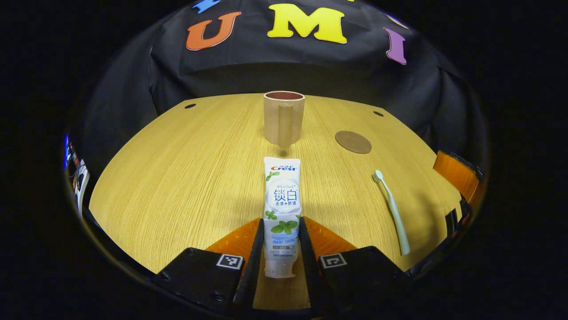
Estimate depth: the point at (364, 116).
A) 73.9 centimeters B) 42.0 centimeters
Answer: B
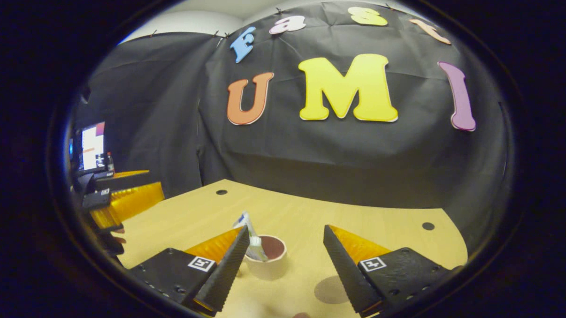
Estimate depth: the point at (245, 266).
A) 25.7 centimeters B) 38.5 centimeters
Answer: A
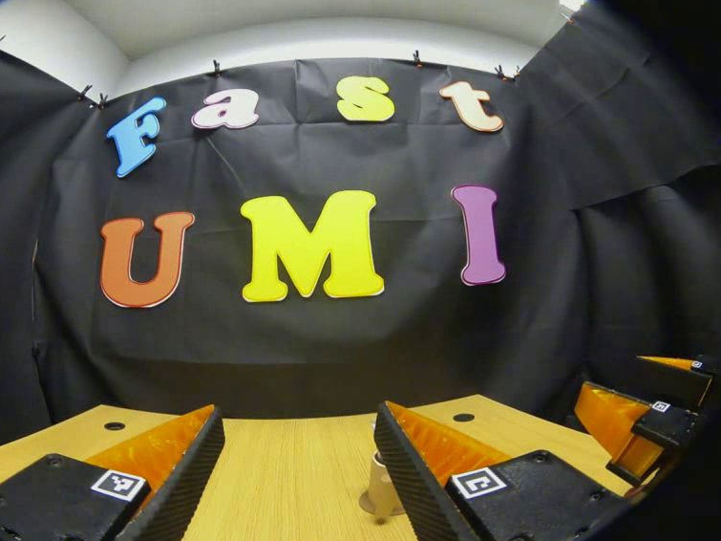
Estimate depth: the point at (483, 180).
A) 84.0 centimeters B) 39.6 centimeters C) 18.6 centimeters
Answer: A
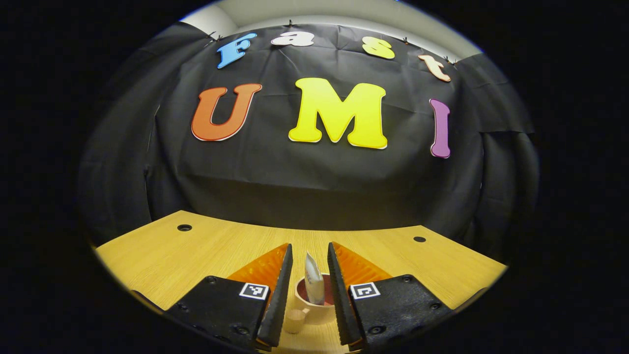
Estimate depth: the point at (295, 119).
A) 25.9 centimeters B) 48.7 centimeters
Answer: B
